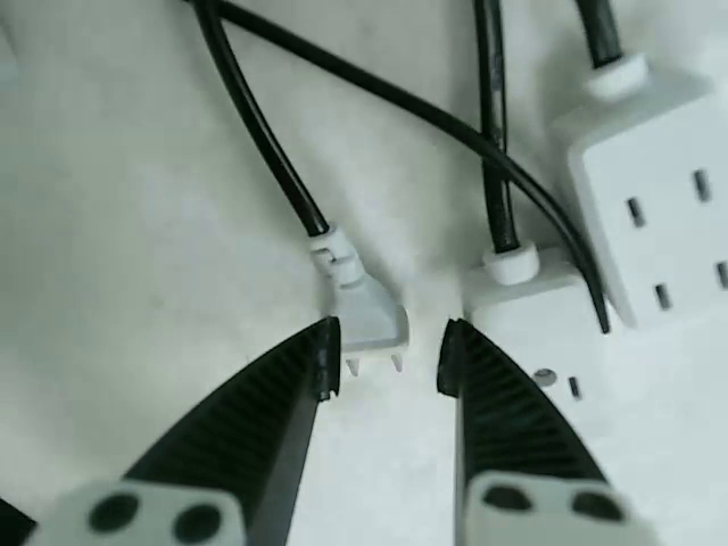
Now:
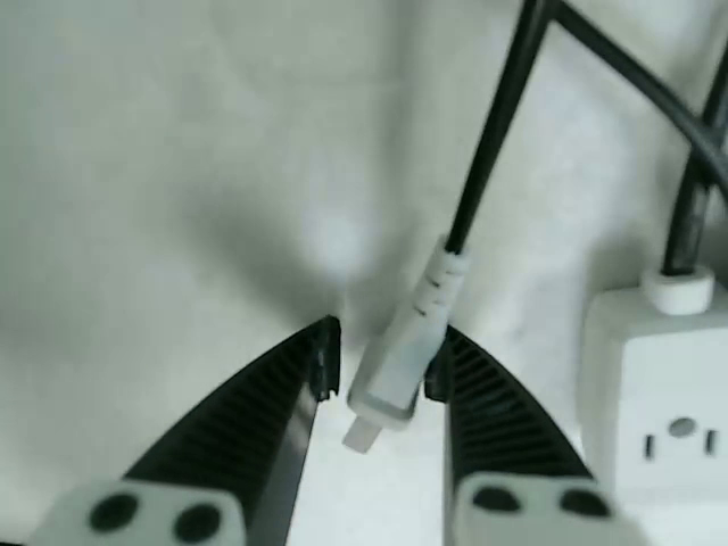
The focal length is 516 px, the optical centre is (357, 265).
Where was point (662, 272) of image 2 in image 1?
[494, 251]
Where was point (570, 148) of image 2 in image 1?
[398, 169]
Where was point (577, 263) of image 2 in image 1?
[438, 252]
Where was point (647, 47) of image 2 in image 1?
[427, 85]
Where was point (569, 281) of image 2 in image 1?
[438, 267]
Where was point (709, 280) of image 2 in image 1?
[529, 251]
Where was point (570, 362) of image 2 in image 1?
hidden
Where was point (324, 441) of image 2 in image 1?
hidden
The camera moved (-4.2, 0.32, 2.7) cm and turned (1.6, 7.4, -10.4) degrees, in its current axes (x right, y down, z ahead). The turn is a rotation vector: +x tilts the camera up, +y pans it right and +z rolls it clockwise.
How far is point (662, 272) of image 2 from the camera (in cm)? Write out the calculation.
Match in image 1: (494, 251)
Lens distortion: small
Corrected for the turn = (494, 251) rotated by (-1.6, -7.4, 10.4) degrees = (424, 284)
Parallax in x = 424 − 662 = -238 px
Pixels from centre = 424 − 357 = 67 px
Depth = (focal length × move right − pixels from centre × move ahead) / parallax = (516 × (-4.2) − 67 × 2.7) / (-238) = (-2167.2 − 180.9) / (-238) = -2348.1 / (-238) = 9.9 cm
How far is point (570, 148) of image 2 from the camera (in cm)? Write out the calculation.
Match in image 1: (398, 169)
Lens distortion: small
Corrected for the turn = (398, 169) rotated by (-1.6, -7.4, 10.4) degrees = (347, 187)
Parallax in x = 347 − 570 = -223 px
Pixels from centre = 347 − 357 = -10 px
Depth = (focal length × move right − pixels from centre × move ahead) / parallax = (516 × (-4.2) − (-10) × 2.7) / (-223) = (-2167.2 − (-27)) / (-223) = -2140.2 / (-223) = 9.6 cm
